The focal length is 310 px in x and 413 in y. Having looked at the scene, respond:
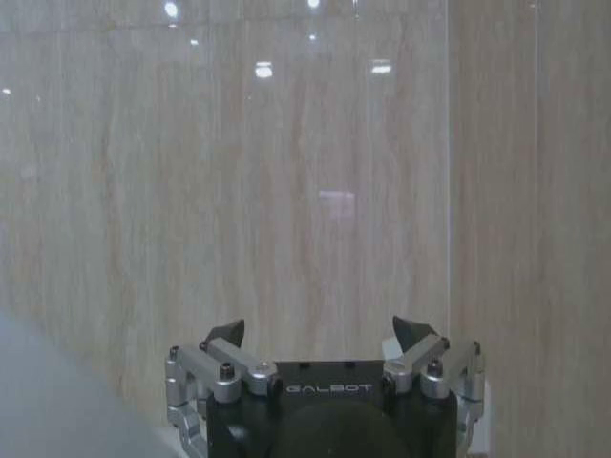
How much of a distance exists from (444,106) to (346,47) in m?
0.20

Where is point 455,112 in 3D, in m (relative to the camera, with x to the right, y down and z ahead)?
(0.269, -0.164, 0.553)

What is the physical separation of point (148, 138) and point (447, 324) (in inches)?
25.86

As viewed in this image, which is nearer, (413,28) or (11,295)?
(413,28)

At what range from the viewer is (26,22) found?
2.033 ft

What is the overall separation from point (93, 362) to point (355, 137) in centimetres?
64.5

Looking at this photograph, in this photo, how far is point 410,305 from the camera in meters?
0.60

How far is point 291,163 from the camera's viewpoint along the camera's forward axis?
602 millimetres

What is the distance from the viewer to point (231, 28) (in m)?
0.60

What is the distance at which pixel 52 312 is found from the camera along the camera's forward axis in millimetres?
636

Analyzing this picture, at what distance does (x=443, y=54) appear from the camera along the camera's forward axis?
57.5cm

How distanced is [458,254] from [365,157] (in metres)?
0.22

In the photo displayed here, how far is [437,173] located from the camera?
581mm

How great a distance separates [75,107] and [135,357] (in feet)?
1.31

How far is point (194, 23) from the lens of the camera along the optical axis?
0.61 m

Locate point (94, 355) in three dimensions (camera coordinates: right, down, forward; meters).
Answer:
(-0.447, 0.193, 0.639)

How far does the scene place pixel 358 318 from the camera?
1.999 ft

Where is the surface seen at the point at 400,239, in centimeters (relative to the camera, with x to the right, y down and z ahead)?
(18.0, 1.0, 59.4)

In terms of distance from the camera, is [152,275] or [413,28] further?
[152,275]

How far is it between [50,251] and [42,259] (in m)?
0.02
